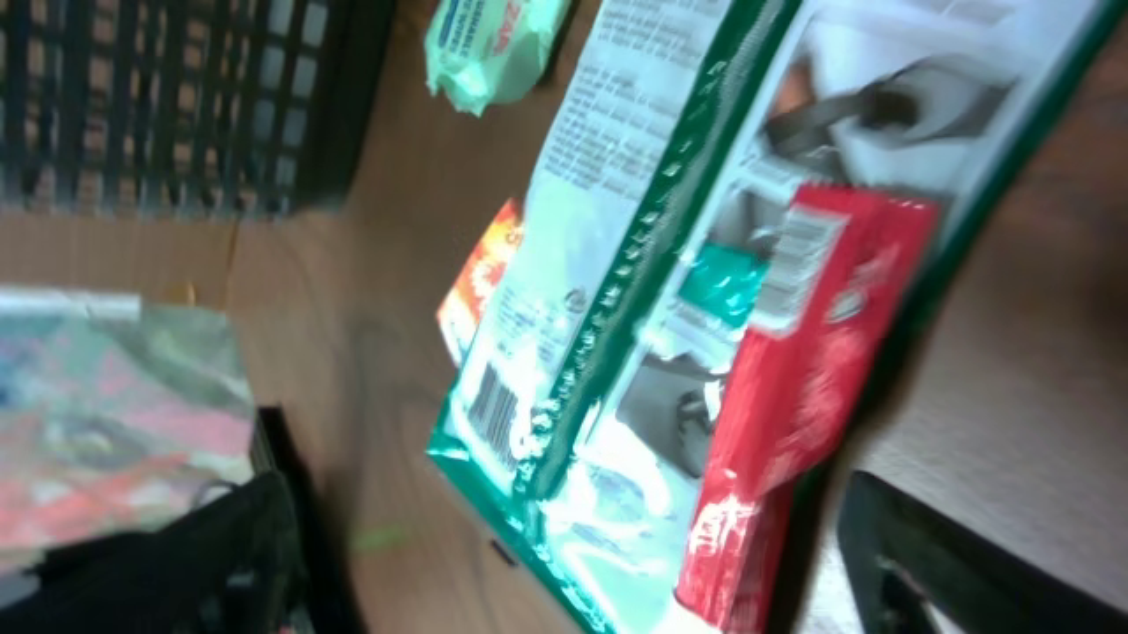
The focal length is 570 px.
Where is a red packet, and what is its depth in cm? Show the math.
Location: (774, 388)
Endpoints: (728, 376), (845, 425)
Size in the image = sqrt((845 - 728)^2 + (425 - 376)^2) = 127 px
True size ≈ 3.2 cm
Depth = focal length * true size / size in the image = 570 * 3.2 / 127 = 14.4 cm
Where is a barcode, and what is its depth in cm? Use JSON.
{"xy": [499, 418], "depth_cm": 22.4}
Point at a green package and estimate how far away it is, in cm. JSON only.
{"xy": [600, 353], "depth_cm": 19.4}
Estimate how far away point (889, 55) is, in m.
0.138
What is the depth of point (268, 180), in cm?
42.0
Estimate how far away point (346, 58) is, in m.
0.413
